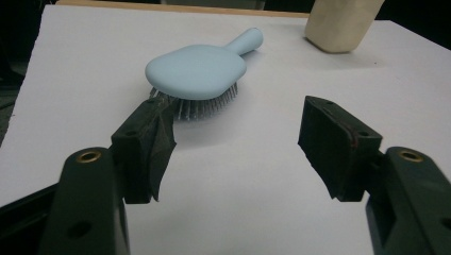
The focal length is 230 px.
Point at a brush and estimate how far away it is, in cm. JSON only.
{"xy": [193, 74], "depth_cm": 19.0}
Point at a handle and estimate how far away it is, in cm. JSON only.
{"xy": [248, 41], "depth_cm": 30.5}
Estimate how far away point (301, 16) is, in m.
0.587
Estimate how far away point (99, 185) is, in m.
0.061
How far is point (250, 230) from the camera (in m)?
0.147
